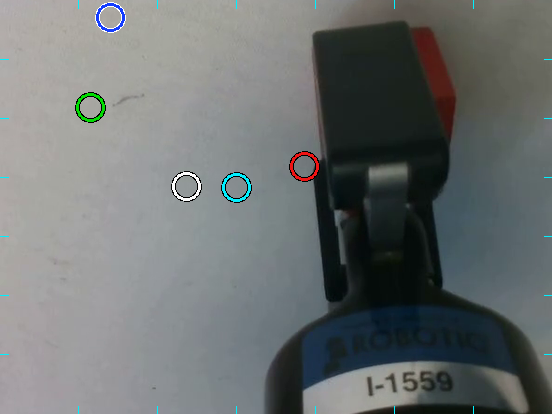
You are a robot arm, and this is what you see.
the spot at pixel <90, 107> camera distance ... 26.1 cm
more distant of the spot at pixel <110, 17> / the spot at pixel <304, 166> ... the spot at pixel <304, 166>
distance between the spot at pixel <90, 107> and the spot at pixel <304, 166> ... 10.5 cm
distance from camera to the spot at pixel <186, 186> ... 29.6 cm
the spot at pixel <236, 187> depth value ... 29.6 cm
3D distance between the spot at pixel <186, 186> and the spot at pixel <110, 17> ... 9.4 cm
